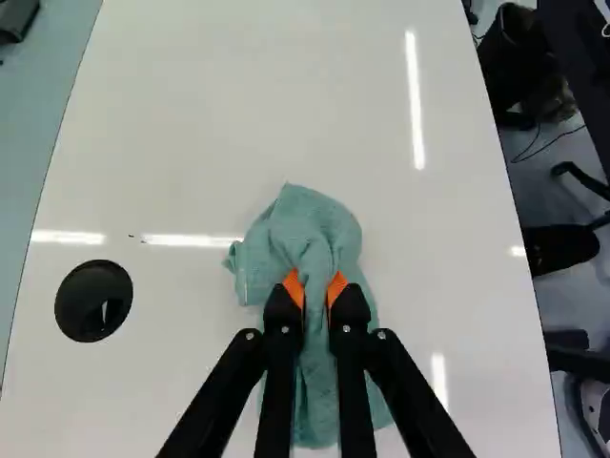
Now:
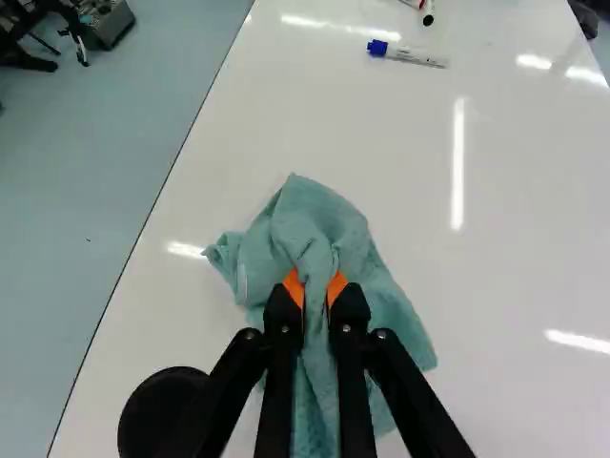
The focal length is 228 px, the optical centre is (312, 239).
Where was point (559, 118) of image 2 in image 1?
[397, 19]
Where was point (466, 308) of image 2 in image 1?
[304, 183]
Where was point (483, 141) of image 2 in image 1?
[325, 51]
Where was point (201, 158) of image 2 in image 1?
[81, 108]
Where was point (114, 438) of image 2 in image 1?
[49, 318]
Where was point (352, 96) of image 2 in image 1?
[209, 30]
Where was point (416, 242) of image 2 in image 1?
[265, 142]
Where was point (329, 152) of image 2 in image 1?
[190, 82]
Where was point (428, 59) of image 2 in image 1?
out of view
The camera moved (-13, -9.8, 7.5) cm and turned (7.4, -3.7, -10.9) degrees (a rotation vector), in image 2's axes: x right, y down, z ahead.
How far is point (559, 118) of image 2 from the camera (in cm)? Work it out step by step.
Match in image 1: (397, 19)
Lens distortion: too large to triangulate
Depth by eye ≈ 30.5 cm
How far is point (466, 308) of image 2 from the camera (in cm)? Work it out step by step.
Match in image 1: (304, 183)
Lens distortion: small
With the camera's turn undone = (304, 183) rotated by (-7.4, 3.7, 10.9) degrees = (326, 214)
Disparity in x = 326 − 466 = -140 px
Pixels from centre = 326 − 312 = 14 px
Depth = (focal length × move right − pixels from centre × move ahead) / disparity = (228 × (-13) − 14 × 7.5) / (-140) = (-2964 − 105) / (-140) = -3069 / (-140) = 21.9 cm
